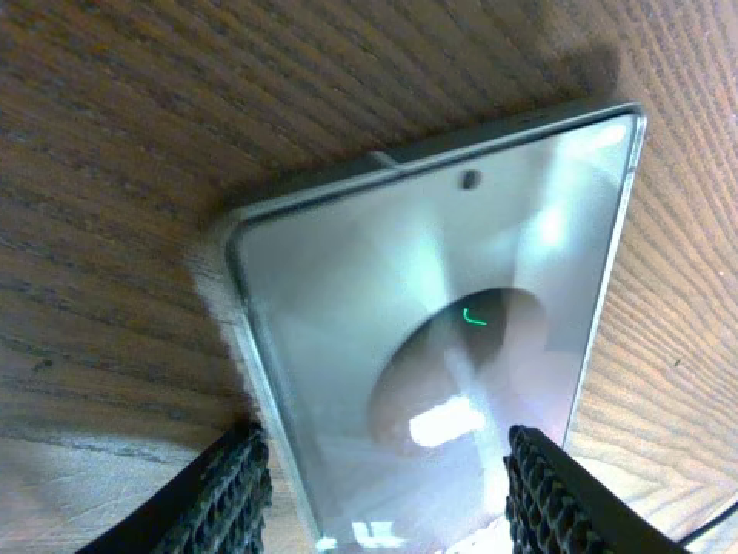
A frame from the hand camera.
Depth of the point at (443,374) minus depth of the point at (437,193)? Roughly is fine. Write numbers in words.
Twenty-five millimetres.
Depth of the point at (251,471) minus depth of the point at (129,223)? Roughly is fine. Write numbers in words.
Twenty-seven millimetres.
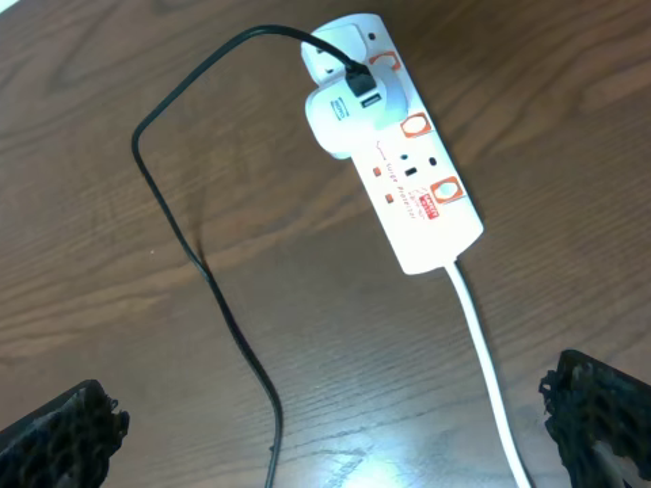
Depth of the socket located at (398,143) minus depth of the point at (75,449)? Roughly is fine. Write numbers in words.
Two hundred forty-eight millimetres.
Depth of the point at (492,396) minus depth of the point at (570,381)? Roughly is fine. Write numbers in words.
Two hundred thirty-seven millimetres.
